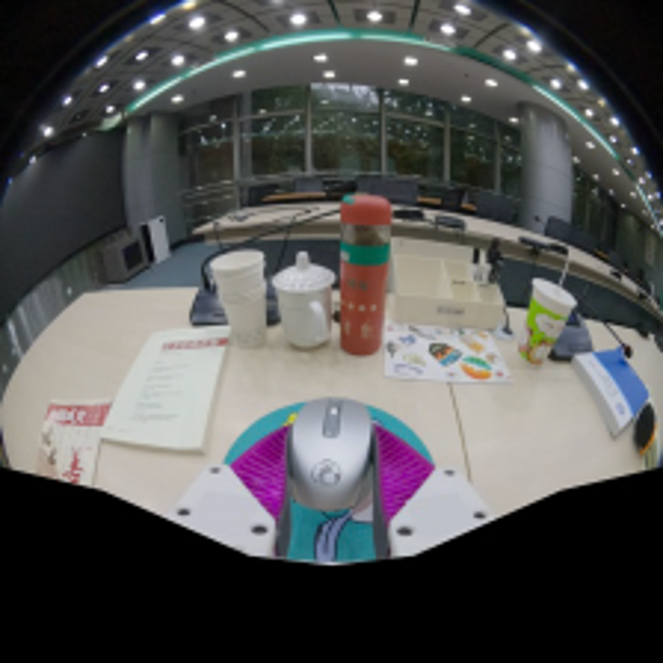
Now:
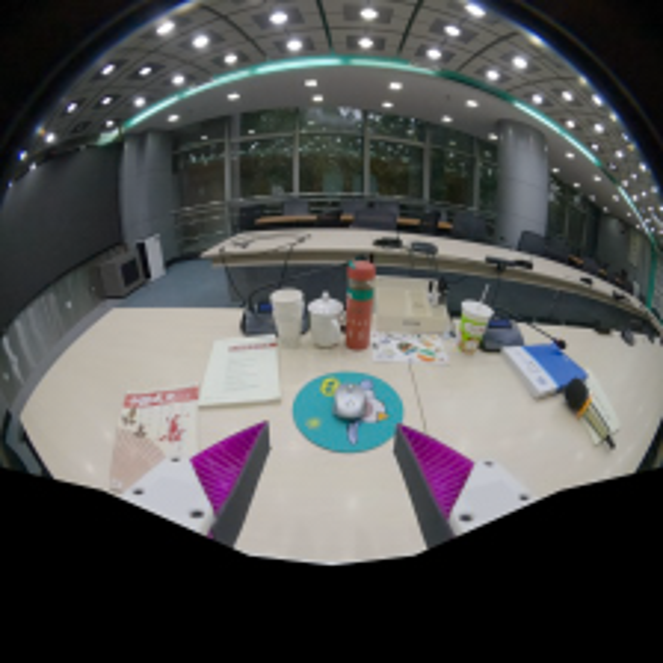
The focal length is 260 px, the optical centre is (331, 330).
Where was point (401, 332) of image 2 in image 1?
[433, 326]
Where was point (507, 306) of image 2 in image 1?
hidden
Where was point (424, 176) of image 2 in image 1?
[445, 157]
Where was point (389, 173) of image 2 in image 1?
[407, 157]
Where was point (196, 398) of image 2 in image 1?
[102, 424]
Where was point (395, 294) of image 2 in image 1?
[423, 264]
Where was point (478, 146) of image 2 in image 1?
[498, 130]
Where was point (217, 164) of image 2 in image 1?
[228, 145]
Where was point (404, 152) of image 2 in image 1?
[422, 135]
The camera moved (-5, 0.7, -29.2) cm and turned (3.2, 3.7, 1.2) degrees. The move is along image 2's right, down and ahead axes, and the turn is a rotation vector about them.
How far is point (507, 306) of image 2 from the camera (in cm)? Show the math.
Same point in image 1: hidden, so can't triangulate
Estimated depth ≈ 228.5 cm
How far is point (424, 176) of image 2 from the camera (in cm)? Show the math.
Same point in image 1: (445, 157)
Lens distortion: too large to triangulate
Estimated depth ≈ 445.4 cm
